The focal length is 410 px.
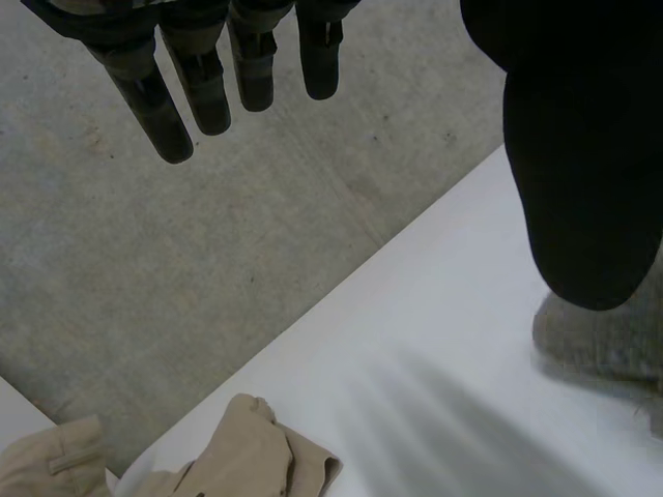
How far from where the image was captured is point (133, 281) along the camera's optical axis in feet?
2.024

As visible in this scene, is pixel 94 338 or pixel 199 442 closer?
pixel 199 442

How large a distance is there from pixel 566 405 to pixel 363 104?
563mm

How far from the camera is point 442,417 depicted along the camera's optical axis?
278 millimetres

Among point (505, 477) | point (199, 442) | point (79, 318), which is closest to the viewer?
point (505, 477)

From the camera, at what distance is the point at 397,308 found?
0.461 meters

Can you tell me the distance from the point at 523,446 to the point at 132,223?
58.1cm

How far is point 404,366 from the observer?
35.8 cm

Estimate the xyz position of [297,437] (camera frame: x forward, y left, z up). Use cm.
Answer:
(34.8, 3.0, -16.0)

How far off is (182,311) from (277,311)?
5.84 inches

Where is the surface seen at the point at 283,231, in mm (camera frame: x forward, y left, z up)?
(664, 80, 34)

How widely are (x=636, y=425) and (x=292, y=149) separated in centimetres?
56.4

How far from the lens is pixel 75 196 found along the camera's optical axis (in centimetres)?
58.7

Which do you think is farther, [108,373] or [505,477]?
[108,373]

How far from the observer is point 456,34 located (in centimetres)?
69.9

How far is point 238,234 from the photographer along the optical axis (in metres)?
0.647

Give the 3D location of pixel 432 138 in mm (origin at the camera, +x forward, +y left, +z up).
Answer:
(708, -174, 199)

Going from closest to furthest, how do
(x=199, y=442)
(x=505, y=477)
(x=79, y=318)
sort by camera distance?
(x=505, y=477), (x=199, y=442), (x=79, y=318)

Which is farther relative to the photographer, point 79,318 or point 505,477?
point 79,318

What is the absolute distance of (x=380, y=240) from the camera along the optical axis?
0.704m

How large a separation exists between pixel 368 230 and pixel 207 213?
26.4cm

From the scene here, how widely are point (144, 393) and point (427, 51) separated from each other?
2.399 feet

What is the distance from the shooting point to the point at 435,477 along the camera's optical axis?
24.2 centimetres
